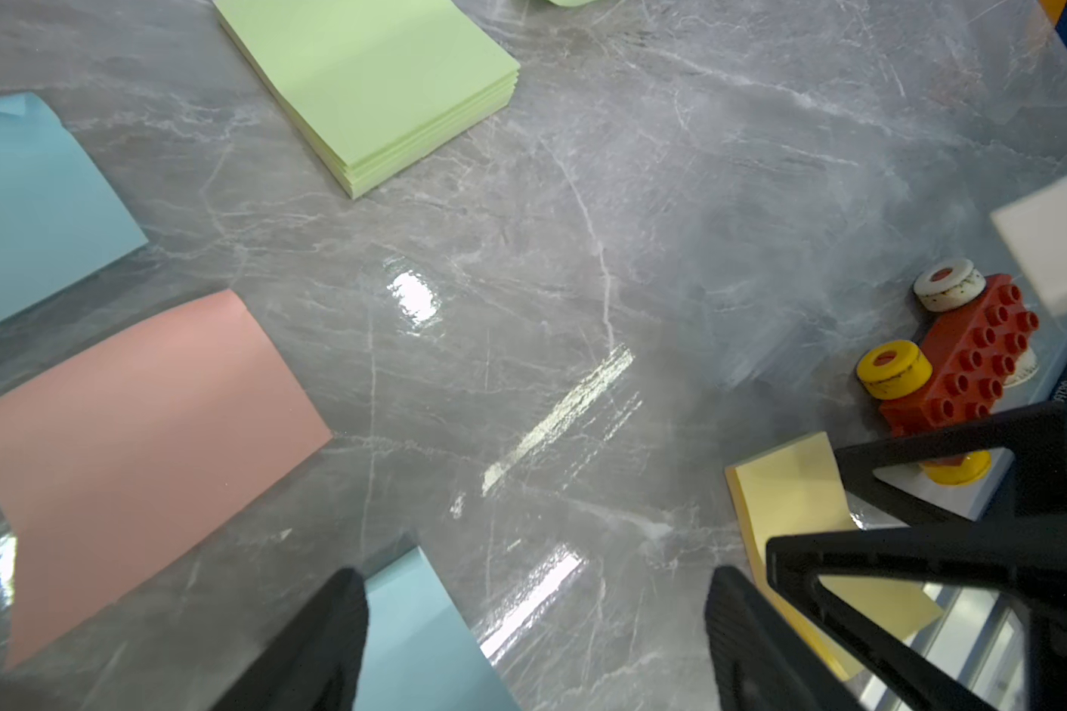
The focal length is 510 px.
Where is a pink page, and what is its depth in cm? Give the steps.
Position in the image: (130, 449)
Edge pixels: (52, 368), (176, 558)
Size in pixels = sqrt((176 - 52)**2 + (558 - 368)**2) = 227 px
Actual size ~ 6.2 cm
Depth = focal length * actual size / size in pixels = 510 * 6.2 / 227 = 13.9 cm
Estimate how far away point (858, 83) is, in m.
0.290
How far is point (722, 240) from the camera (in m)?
0.237
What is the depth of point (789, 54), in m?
0.275
